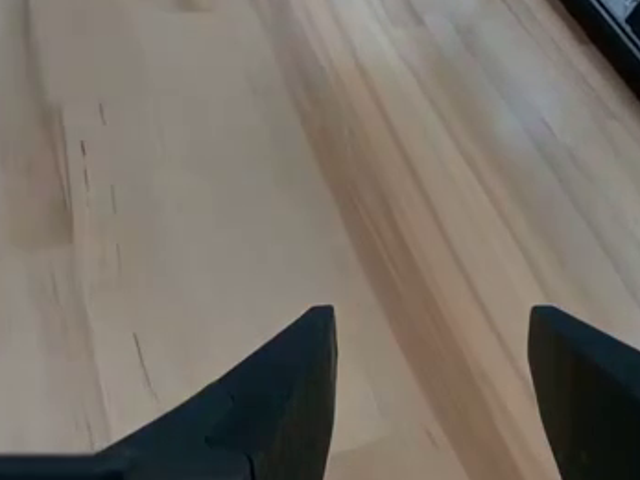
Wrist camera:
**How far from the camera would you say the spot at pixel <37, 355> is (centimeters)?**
21.2 cm.

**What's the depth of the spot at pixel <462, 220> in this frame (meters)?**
0.303 m.

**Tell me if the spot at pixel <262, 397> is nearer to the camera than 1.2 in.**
No.

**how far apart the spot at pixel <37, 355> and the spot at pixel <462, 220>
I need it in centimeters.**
19.6 cm.

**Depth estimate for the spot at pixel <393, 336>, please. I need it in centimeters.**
25.4 cm.

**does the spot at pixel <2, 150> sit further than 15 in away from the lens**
No.

